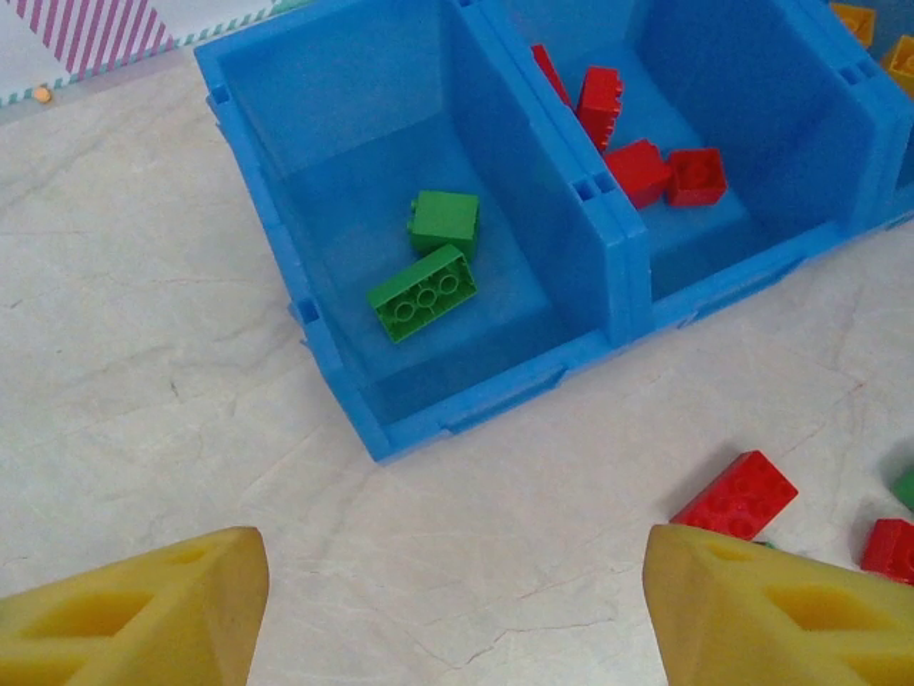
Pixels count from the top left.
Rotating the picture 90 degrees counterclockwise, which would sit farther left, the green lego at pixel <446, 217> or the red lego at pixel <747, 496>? The green lego.
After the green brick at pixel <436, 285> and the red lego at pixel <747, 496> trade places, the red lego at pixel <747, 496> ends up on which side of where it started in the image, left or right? Left.
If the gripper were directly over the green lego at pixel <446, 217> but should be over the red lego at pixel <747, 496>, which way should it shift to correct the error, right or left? Right.
